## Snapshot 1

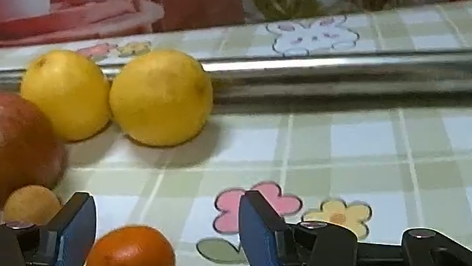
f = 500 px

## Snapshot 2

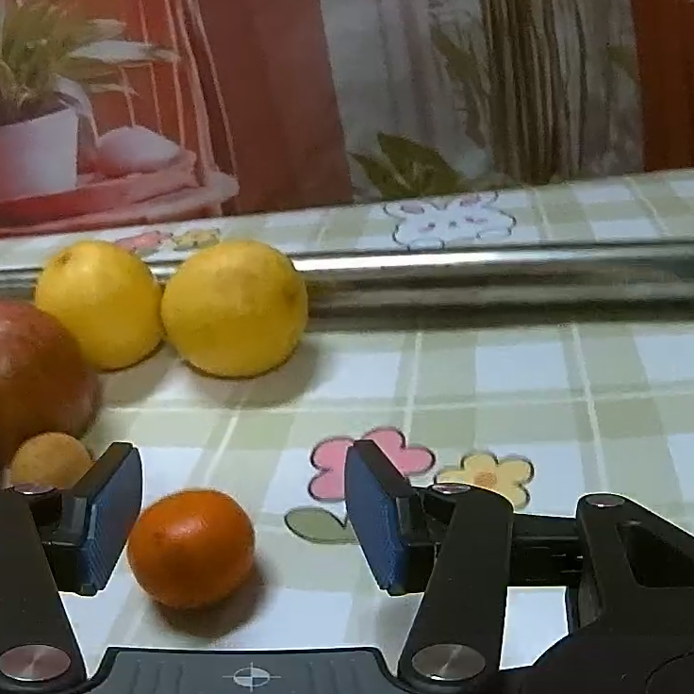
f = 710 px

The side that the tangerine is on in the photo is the left.
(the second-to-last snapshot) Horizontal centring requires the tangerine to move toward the right.
